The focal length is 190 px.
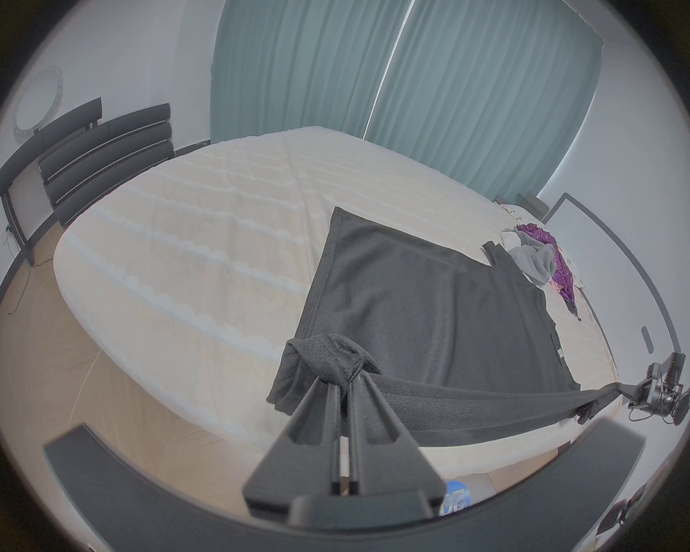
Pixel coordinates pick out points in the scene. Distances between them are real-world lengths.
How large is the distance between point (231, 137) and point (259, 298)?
234.0 cm

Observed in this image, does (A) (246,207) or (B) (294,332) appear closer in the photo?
(B) (294,332)

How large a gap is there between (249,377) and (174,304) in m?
0.109

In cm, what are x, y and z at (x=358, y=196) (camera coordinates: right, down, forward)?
(3.1, -17.9, 40.5)

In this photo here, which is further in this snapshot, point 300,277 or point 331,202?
point 331,202

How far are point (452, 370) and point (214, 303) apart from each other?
0.264 m

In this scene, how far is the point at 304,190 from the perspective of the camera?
35.6 centimetres

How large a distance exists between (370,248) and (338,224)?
0.216 ft

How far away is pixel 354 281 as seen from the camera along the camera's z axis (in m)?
0.227

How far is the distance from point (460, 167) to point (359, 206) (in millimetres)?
1552

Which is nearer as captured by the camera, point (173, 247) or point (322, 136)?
point (173, 247)

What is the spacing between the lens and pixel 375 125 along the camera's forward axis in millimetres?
1238

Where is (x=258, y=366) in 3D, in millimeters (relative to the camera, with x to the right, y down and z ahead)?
(-75, 78, 144)

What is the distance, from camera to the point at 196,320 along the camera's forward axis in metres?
0.148

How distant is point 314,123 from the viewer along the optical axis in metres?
1.326

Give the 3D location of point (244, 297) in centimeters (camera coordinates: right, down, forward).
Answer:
(-10.4, 2.2, 18.1)

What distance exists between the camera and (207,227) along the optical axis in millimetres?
225

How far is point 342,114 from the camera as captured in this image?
123.7 cm

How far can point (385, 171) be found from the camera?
626 mm

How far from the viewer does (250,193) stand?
30.7 cm

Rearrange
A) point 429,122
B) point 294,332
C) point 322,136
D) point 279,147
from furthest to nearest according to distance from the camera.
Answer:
point 429,122 → point 322,136 → point 279,147 → point 294,332

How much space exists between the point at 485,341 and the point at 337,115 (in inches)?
69.28

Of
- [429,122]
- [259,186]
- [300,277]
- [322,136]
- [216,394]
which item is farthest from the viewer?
[429,122]
